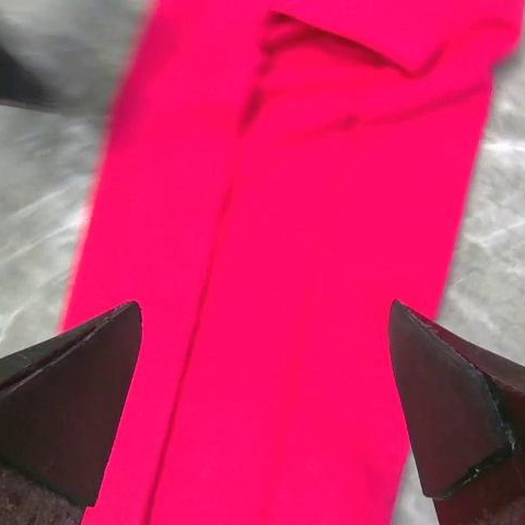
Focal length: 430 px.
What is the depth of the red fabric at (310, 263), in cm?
31.0
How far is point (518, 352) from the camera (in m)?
0.28
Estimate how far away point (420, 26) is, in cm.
28.3
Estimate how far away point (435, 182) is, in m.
0.28
